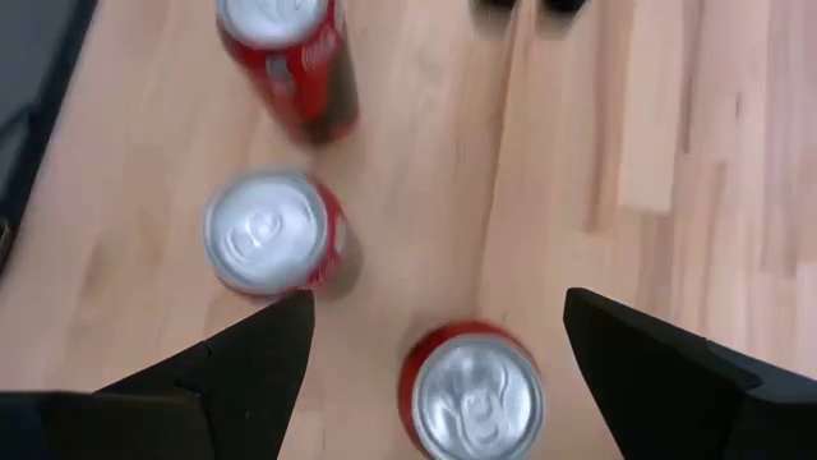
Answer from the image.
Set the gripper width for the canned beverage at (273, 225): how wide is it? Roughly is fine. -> 6 cm
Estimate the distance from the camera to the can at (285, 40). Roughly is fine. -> 20 cm
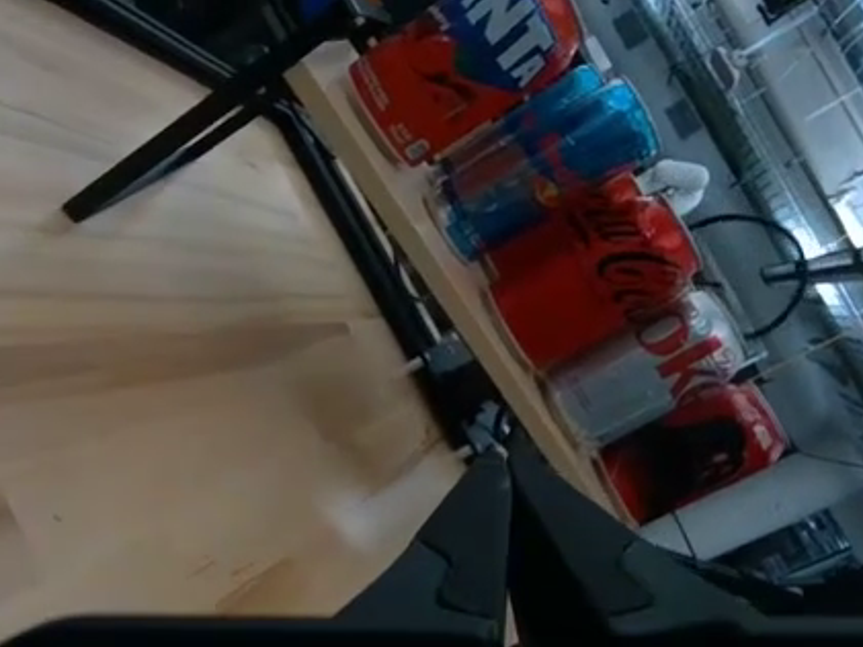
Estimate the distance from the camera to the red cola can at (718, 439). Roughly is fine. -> 44 cm
